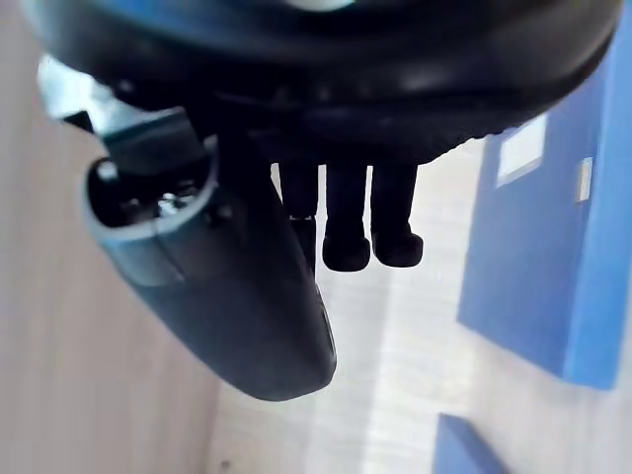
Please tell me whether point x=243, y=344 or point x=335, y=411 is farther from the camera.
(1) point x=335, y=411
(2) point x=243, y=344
1
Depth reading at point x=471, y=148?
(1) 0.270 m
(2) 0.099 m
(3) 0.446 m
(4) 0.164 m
3
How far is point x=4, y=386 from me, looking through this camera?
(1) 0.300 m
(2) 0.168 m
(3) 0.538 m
2
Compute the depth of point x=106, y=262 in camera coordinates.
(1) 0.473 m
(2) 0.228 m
2
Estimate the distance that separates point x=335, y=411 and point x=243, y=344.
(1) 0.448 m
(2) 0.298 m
1
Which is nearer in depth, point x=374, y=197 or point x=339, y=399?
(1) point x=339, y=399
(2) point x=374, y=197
2
